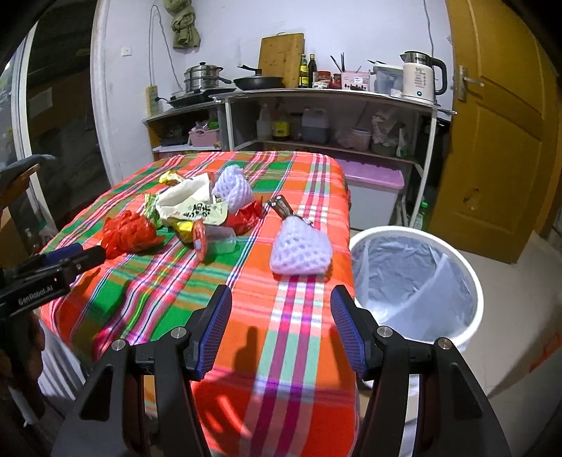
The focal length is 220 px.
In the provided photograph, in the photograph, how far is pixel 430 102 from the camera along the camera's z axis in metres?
0.590

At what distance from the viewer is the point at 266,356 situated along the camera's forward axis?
0.146 metres

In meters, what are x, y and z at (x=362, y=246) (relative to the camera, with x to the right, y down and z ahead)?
(0.138, 0.017, 0.344)

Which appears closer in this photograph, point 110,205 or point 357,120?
point 110,205

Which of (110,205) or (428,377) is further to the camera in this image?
(110,205)

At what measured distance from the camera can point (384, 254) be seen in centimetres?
37.5

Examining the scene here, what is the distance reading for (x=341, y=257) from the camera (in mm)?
234

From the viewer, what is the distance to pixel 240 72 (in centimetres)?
121.5

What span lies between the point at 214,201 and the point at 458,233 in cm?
125.0

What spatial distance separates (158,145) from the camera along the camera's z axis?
1337 millimetres

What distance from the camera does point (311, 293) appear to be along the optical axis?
193 millimetres

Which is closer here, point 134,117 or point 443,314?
point 443,314

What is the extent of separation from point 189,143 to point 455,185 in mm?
1565

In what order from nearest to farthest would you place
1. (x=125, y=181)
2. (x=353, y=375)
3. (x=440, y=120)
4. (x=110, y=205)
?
(x=353, y=375), (x=110, y=205), (x=125, y=181), (x=440, y=120)

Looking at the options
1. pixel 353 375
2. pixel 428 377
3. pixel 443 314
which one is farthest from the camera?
pixel 443 314

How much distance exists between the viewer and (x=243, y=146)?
120.6 cm

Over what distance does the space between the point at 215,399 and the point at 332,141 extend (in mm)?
1302

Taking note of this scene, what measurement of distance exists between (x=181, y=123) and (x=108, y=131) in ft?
1.786

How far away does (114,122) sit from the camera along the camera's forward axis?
0.975 meters

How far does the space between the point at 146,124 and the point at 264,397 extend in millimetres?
1689

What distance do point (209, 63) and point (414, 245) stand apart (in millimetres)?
1826

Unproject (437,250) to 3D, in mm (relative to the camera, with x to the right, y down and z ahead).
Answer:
(288, 25, 317)

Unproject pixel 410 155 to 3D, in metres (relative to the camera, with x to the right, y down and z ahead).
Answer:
(0.757, -0.468, 1.019)
